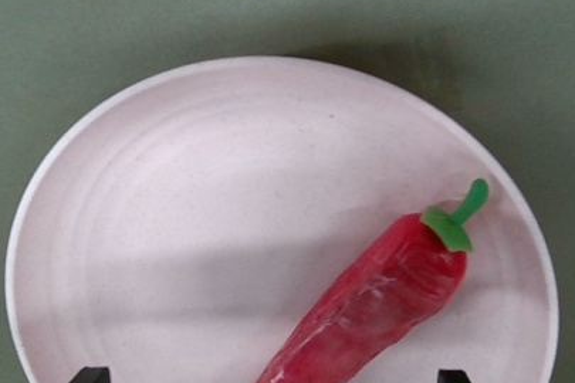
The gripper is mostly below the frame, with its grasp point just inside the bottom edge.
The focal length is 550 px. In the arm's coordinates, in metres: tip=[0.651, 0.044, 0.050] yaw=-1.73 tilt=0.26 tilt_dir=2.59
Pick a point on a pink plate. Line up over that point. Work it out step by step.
Pink plate: at (181, 196)
Where the gripper would land: (298, 289)
Error right in the picture ≈ -0.043 m
Error up in the picture ≈ 0.038 m
Picture right, in the arm's axes = (cos(yaw), sin(yaw)) = (cos(-1.73), sin(-1.73)) = (-0.159, -0.987)
Picture up, in the arm's axes = (-sin(yaw), cos(yaw)) = (0.987, -0.159)
Move = error right · picture right + error up · picture up = -0.043 · (-0.159, -0.987) + 0.038 · (0.987, -0.159) = (0.044, 0.036) m
New position = tip + move = (0.651, 0.044) + (0.044, 0.036) = (0.695, 0.080) m
Length of the move = √(0.044² + 0.036²) = 0.057 m
Lined up before moving (within 0.02 m)? 0.057 ≥ 0.02, so no
